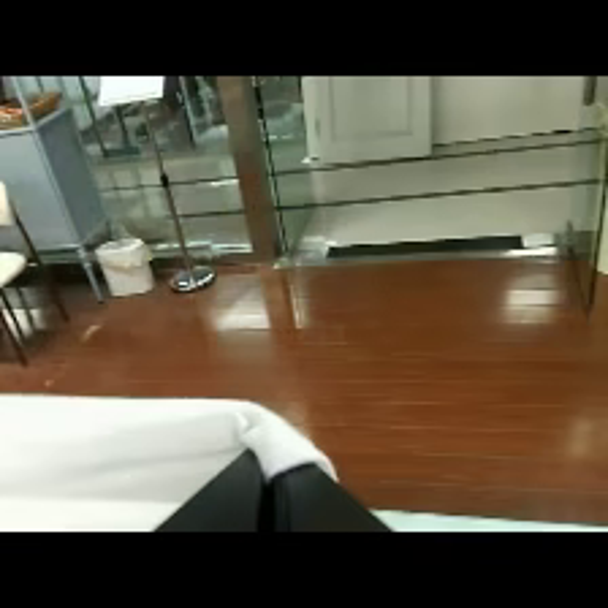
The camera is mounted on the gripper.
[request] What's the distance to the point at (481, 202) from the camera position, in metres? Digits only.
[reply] 3.57
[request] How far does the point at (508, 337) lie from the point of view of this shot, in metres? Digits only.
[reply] 2.58
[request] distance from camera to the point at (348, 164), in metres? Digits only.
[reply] 3.86
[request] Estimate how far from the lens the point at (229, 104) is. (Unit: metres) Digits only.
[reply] 3.42
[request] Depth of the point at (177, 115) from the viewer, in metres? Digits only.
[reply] 3.81
